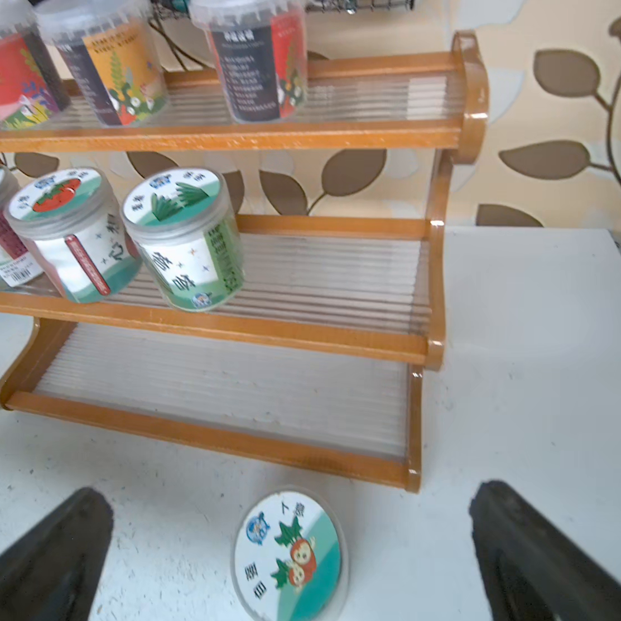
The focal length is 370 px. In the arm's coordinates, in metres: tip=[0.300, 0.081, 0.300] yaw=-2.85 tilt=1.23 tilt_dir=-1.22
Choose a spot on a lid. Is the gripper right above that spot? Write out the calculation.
Lid: pixel (290, 561)
Where the gripper would land: (331, 614)
Offset right in the picture ~ -0.026 m
Offset up in the picture ~ 0.027 m
Picture right, in the arm's axes = (cos(yaw), sin(yaw)) = (cos(-2.85), sin(-2.85)) = (-0.958, -0.287)
Picture up, in the arm's axes = (-sin(yaw), cos(yaw)) = (0.287, -0.958)
Move = offset right * picture right + offset up * picture up = -0.026 * (-0.958, -0.287) + 0.027 * (0.287, -0.958) = (0.033, -0.018) m
Target = tip + move = (0.300, 0.081) + (0.033, -0.018) = (0.333, 0.063) m
Length of the move = sqrt(0.033**2 + (-0.018)**2) = 0.038 m
Lined up (within 0.02 m)? 0.038 >= 0.02, so no
